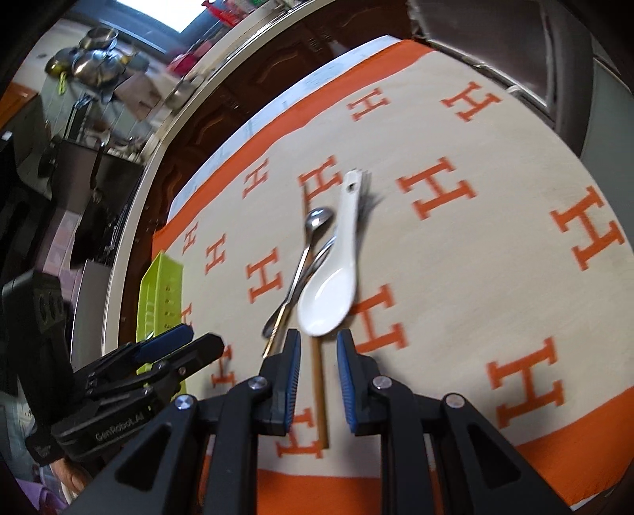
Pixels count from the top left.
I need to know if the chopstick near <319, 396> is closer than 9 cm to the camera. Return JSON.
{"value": false}

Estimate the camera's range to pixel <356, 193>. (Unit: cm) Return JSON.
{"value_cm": 17.2}

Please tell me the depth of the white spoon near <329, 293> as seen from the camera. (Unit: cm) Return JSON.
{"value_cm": 17.4}

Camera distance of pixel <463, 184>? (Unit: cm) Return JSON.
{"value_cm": 14.4}

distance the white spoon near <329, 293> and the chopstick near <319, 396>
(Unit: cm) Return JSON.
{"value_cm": 7.7}

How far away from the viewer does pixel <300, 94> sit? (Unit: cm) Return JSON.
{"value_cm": 33.8}

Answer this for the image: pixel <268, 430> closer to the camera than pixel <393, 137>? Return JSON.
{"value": true}

